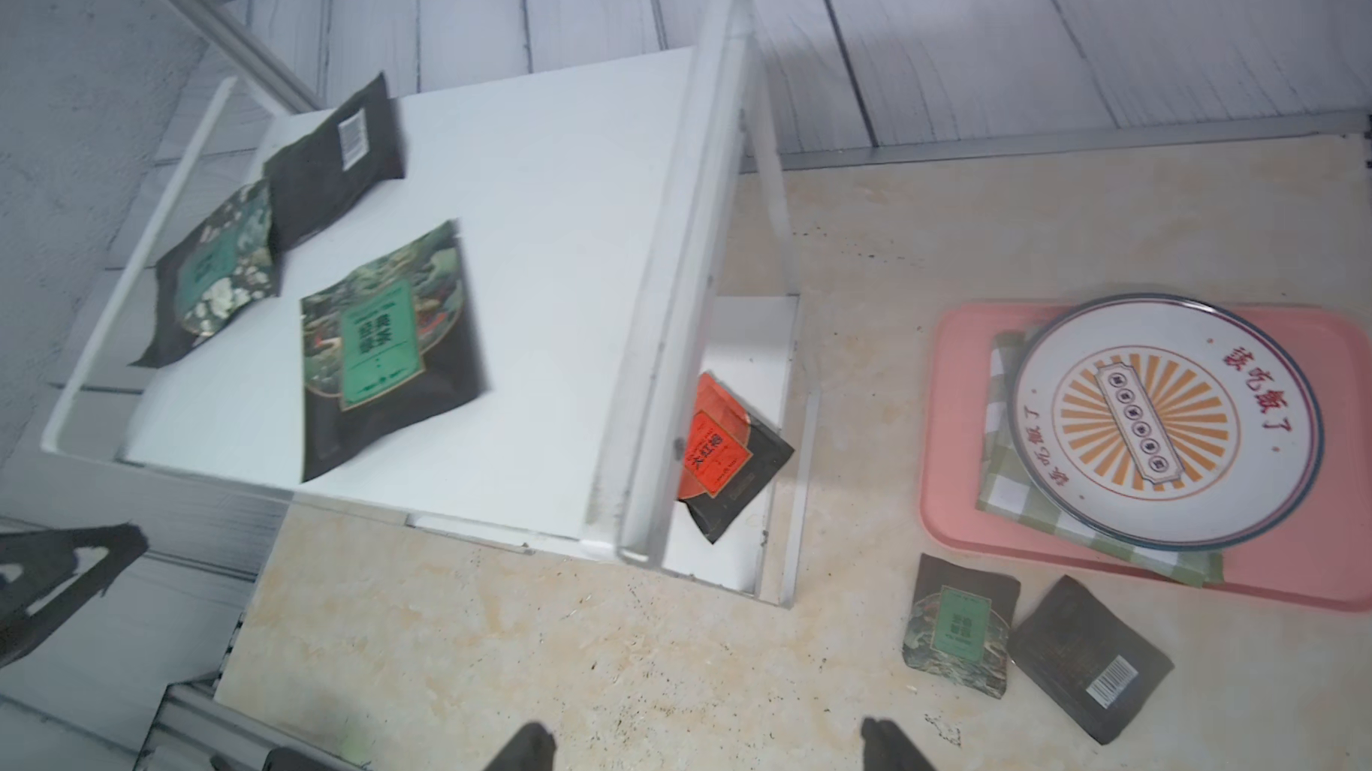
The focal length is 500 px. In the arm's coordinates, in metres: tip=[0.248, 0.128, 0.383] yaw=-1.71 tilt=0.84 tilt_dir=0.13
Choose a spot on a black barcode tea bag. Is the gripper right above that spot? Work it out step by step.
Black barcode tea bag: at (1093, 664)
Spot straight below the gripper: (837, 658)
Error right in the picture ≈ 0.187 m
Error up in the picture ≈ -0.001 m
Picture right, in the arm's axes = (cos(yaw), sin(yaw)) = (cos(-1.71), sin(-1.71)) = (-0.139, -0.990)
Picture up, in the arm's axes = (-sin(yaw), cos(yaw)) = (0.990, -0.139)
Move = error right × picture right + error up × picture up = 0.187 × (-0.139, -0.990) + (-0.001) × (0.990, -0.139) = (-0.027, -0.185) m
Target = tip + move = (0.248, 0.128) + (-0.027, -0.185) = (0.221, -0.057) m
Length of the move = √((-0.027)² + (-0.185)²) = 0.187 m
Lined up (within 0.02 m)? 0.187 ≥ 0.02, so no
